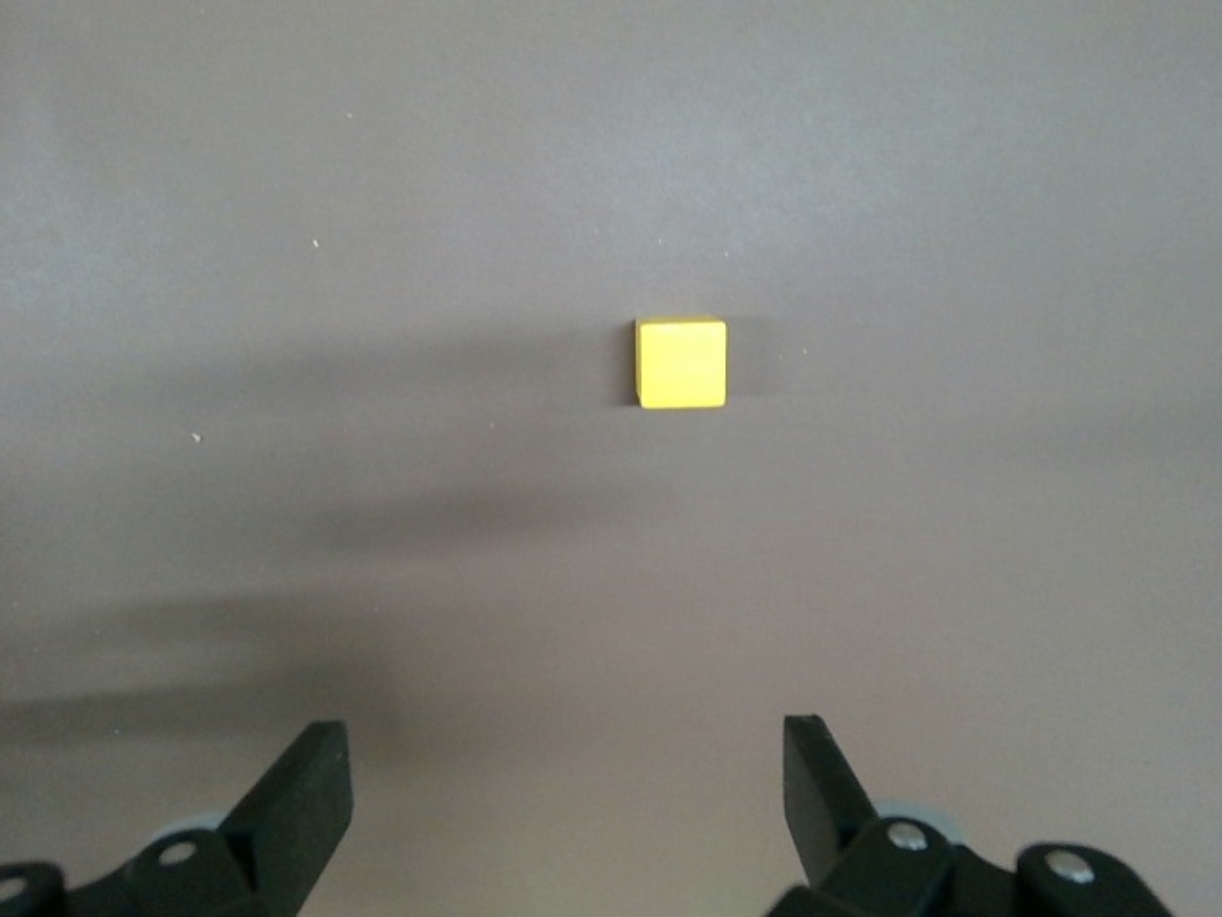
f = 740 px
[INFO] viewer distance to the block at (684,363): 16.9 inches
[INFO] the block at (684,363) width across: 2.1 inches
